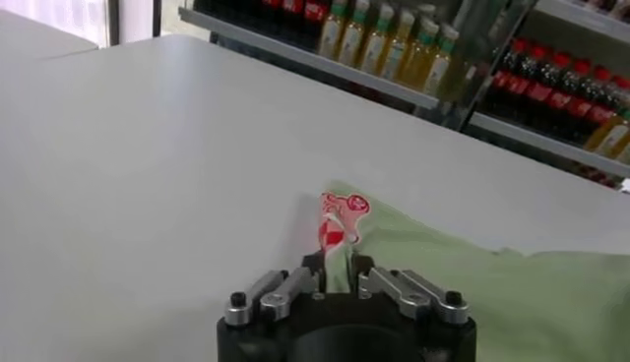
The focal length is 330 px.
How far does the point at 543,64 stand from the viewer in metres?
0.707

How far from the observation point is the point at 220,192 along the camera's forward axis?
24.1cm

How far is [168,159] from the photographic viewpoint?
25.3 cm

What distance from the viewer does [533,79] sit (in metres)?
0.707

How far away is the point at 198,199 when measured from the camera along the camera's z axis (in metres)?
0.230

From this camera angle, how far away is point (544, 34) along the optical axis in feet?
2.471

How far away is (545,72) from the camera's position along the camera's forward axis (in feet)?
2.321

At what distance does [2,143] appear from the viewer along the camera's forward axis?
22.0 centimetres
